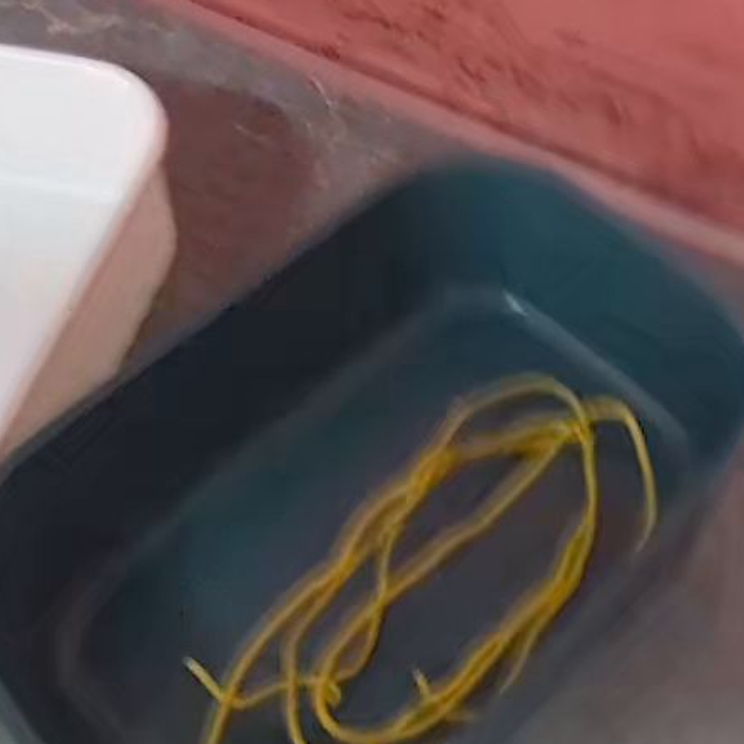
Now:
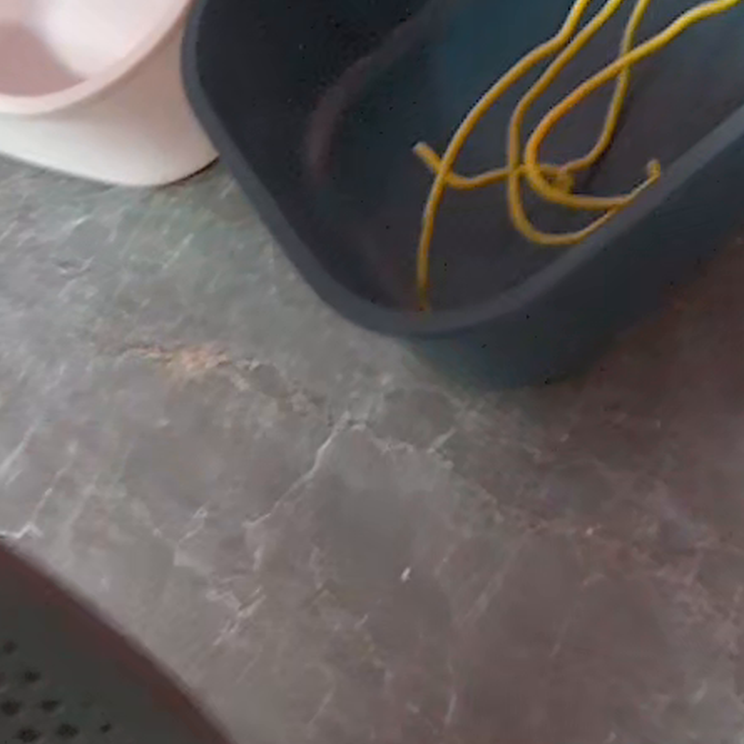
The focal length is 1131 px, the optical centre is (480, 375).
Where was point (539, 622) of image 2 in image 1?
out of view
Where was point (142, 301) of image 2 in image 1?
out of view
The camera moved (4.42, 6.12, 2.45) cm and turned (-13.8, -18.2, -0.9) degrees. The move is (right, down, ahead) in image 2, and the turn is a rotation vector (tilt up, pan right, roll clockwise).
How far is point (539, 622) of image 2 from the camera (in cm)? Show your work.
In image 1: out of view, so can't triangulate
Depth by eye ~ 30.6 cm
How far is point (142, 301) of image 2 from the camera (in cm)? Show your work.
In image 1: out of view, so can't triangulate
Depth by eye ~ 39.3 cm
